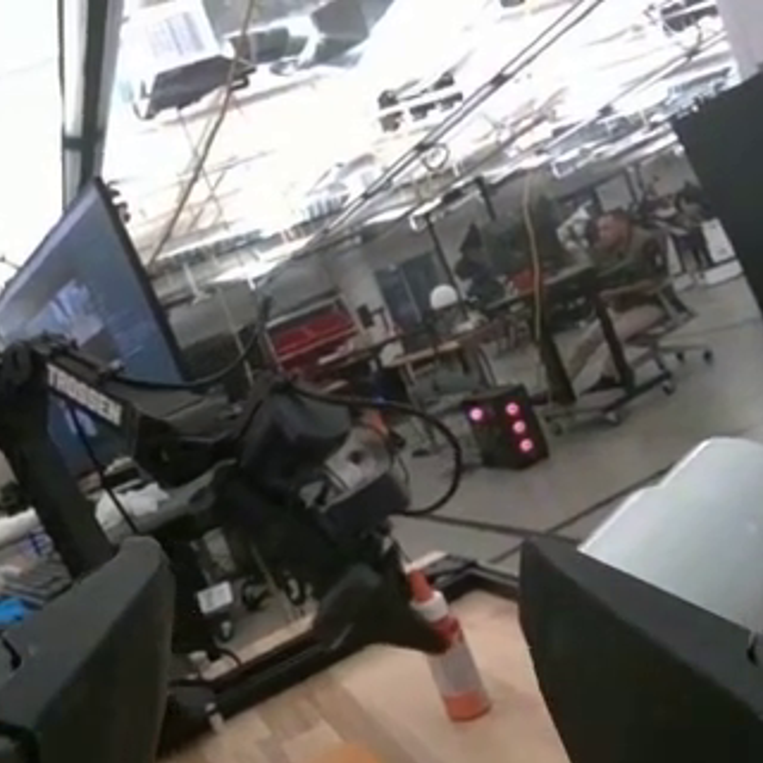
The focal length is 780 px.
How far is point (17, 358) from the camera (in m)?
0.724
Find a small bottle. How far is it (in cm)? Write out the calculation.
Position in the image: (454, 668)
Endpoints: (414, 570), (473, 719)
Apparent size = √((473 - 414)² + (719 - 570)²) = 160 px
Actual size ≈ 12.0 cm
Depth = focal length × actual size / apparent size = 780 × 12.0 / 160 = 58.5 cm
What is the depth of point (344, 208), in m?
5.094
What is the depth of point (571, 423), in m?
5.026
